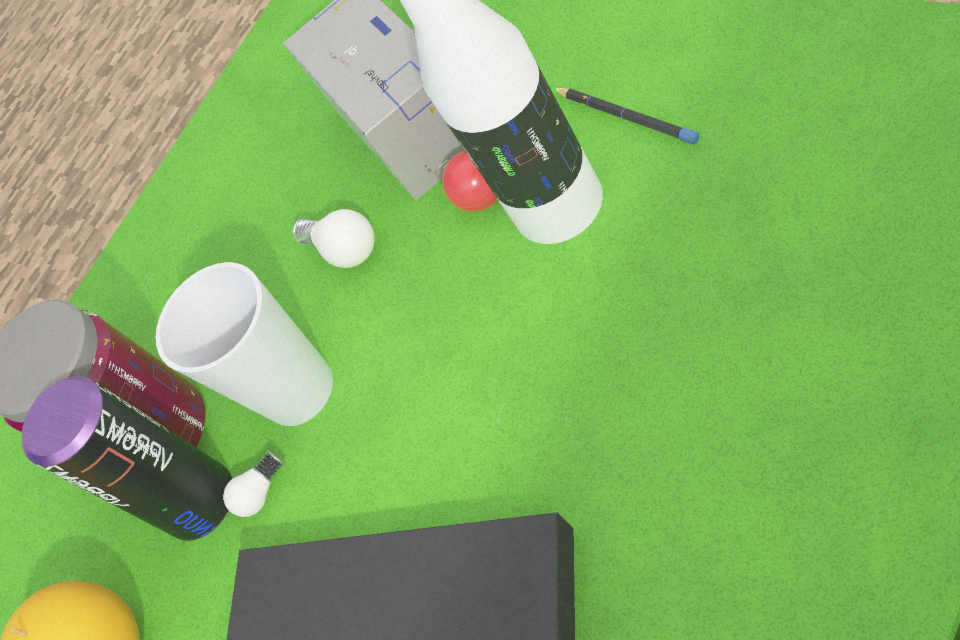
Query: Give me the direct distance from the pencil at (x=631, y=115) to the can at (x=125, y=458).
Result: about 370 mm
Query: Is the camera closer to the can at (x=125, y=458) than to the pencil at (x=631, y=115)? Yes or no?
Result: yes
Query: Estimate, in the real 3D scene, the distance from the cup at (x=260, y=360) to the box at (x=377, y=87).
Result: about 199 mm
